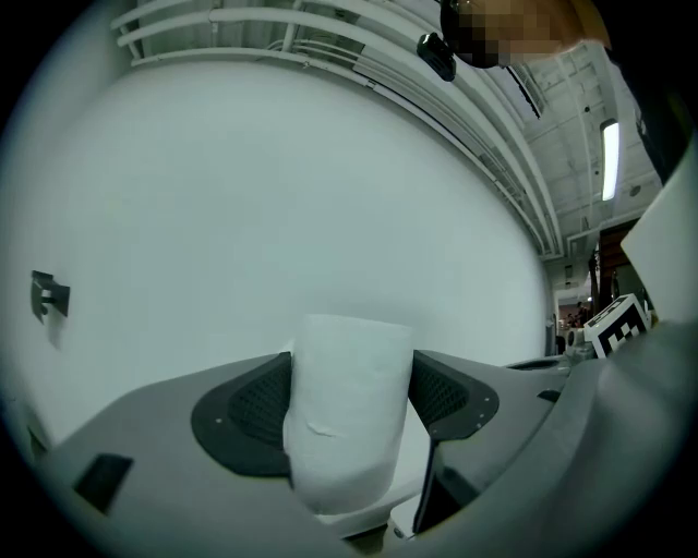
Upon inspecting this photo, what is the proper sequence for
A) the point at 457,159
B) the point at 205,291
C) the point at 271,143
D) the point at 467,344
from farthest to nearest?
the point at 457,159, the point at 467,344, the point at 271,143, the point at 205,291

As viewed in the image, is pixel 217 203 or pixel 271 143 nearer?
pixel 217 203

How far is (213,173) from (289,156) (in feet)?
0.78

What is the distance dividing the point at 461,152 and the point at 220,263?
1779 millimetres

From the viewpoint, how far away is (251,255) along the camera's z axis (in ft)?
1.19

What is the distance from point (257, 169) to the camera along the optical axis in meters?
0.40

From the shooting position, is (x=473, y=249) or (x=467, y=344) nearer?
(x=467, y=344)

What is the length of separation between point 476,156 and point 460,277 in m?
1.34

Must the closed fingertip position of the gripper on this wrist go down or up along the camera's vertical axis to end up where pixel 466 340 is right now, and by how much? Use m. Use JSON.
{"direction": "down", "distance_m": 0.238}

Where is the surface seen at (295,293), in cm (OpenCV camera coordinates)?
(-13.5, 4.0, 39.0)

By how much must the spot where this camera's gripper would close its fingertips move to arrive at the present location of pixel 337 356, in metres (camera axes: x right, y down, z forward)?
(-0.013, -0.019, -0.044)

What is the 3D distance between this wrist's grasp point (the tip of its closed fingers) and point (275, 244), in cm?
36.7

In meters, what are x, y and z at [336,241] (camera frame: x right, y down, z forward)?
(-0.039, -0.102, 0.458)

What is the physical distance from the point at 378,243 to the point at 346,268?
14.7 cm

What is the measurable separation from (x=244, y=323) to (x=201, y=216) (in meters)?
0.29

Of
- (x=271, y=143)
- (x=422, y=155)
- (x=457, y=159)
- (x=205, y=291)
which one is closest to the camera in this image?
(x=205, y=291)

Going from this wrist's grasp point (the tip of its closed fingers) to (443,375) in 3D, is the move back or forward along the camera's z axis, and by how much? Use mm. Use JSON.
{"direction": "back", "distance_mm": 57}

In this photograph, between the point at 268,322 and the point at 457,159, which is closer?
the point at 268,322

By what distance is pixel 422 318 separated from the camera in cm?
54.2

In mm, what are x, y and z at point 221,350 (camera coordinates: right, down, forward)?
(-292, 167, 301)

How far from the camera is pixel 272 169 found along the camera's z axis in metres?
0.41

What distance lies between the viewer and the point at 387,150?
0.64 metres

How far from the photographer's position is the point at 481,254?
0.82 metres

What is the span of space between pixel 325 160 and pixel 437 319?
70.6 centimetres

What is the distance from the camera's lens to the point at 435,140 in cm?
92.0

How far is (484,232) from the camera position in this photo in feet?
2.97

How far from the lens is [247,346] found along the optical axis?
32.6cm
